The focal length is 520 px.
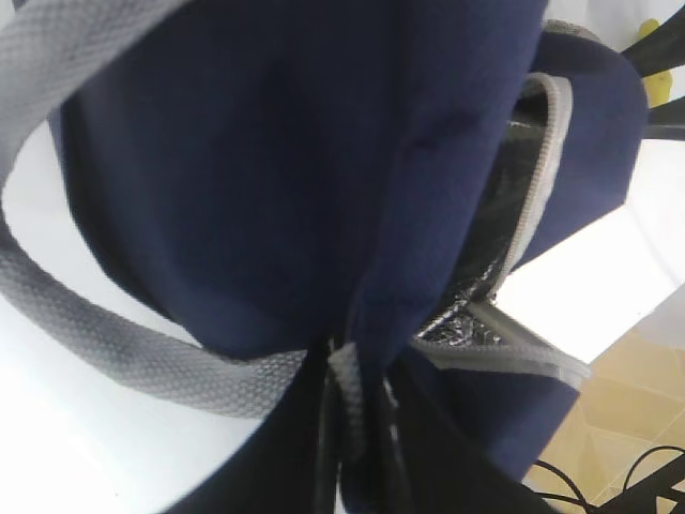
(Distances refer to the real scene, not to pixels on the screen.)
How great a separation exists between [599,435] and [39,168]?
1588 millimetres

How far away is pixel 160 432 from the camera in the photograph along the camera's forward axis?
10.18 inches

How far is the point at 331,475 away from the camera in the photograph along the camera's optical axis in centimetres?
6.8

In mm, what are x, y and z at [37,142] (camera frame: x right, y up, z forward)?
(-133, 42, 232)

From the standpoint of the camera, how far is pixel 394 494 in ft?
0.211

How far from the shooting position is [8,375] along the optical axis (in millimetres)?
231

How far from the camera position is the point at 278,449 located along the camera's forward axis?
0.075 meters

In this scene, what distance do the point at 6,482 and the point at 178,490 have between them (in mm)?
75

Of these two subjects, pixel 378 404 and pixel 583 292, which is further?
pixel 583 292

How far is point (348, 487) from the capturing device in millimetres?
95

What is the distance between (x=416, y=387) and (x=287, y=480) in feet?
0.116

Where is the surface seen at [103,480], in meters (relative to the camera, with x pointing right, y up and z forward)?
(-0.112, -0.113, 0.248)

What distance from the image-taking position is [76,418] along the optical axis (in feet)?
0.796

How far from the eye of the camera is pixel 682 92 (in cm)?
38.9

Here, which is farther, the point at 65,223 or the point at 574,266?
the point at 574,266

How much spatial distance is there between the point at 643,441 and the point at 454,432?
5.753 feet

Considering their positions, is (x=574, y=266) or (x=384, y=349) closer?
(x=384, y=349)
